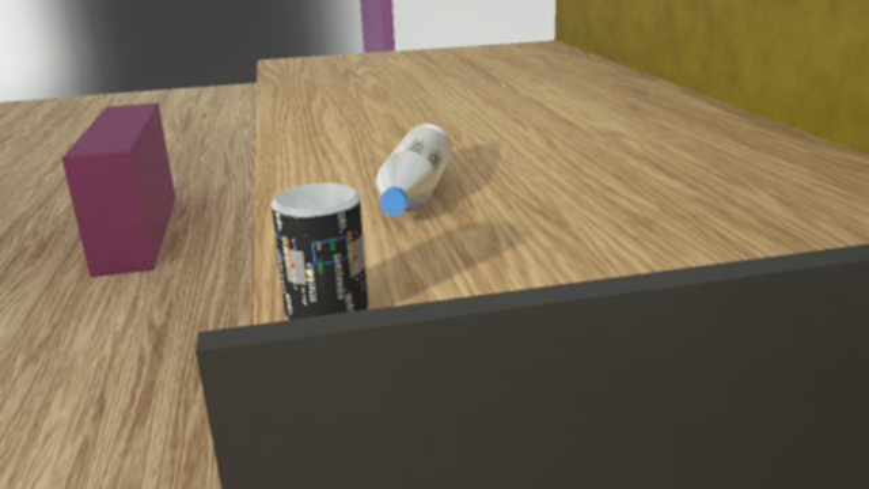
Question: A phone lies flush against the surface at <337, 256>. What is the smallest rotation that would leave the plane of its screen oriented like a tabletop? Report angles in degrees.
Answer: 90

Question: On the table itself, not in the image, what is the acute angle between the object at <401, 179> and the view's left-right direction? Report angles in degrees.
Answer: 80

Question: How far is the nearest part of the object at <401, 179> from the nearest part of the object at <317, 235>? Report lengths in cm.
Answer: 15.3

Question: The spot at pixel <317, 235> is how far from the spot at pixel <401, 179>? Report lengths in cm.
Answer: 25.9

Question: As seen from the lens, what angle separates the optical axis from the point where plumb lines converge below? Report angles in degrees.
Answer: 67

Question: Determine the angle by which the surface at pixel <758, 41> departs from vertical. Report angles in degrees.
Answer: 0

